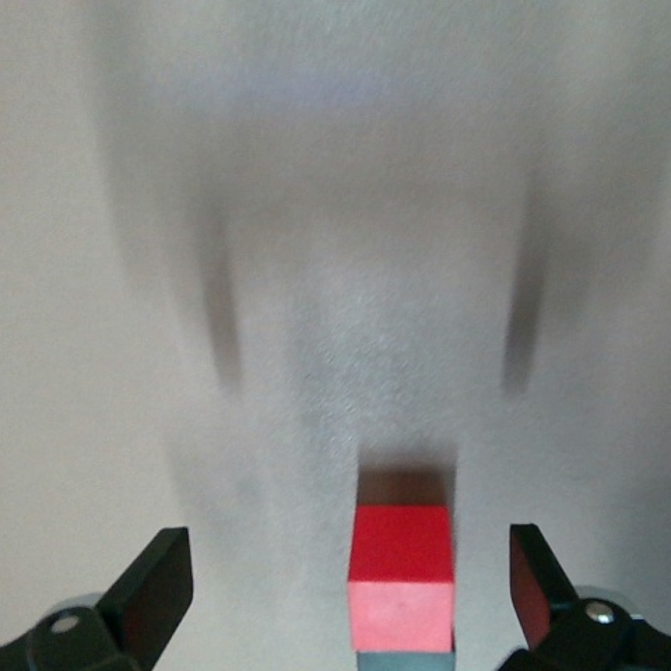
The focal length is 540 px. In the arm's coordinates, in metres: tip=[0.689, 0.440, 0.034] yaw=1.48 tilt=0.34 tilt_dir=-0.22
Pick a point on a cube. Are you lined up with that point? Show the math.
Cube: at (400, 562)
Where the gripper would land: (359, 460)
Error right in the picture ≈ 0.015 m
Error up in the picture ≈ -0.021 m
Picture right, in the arm's axes = (cos(yaw), sin(yaw)) = (cos(1.48), sin(1.48)) = (0.091, 0.996)
Picture up, in the arm's axes = (-sin(yaw), cos(yaw)) = (-0.996, 0.091)
Move = error right * picture right + error up * picture up = 0.015 * (0.091, 0.996) + (-0.021) * (-0.996, 0.091) = (0.022, 0.013) m
Target = tip + move = (0.689, 0.440) + (0.022, 0.013) = (0.711, 0.453) m
Distance to move = sqrt(0.022^2 + 0.013^2) = 0.026 m
Lined up (within 0.02 m)? 0.026 >= 0.02, so no
